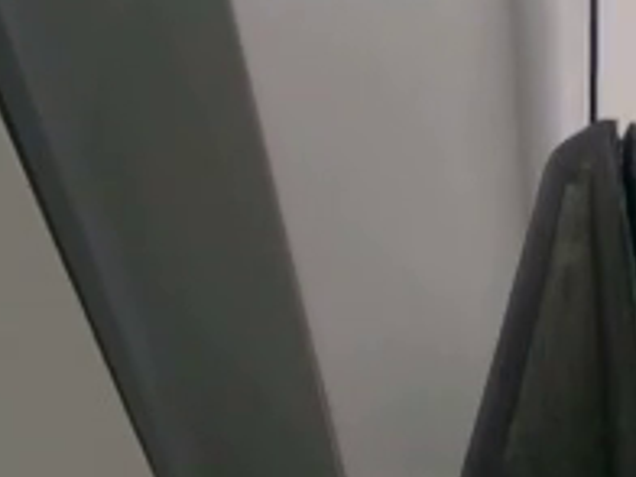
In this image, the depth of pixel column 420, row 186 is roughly 41.5 centimeters.
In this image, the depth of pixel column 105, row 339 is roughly 25.2 centimeters.
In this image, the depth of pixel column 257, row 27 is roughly 37.4 centimeters.
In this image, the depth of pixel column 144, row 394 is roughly 26.3 centimeters.
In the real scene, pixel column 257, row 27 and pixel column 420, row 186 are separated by 8.9 centimeters, point to point.
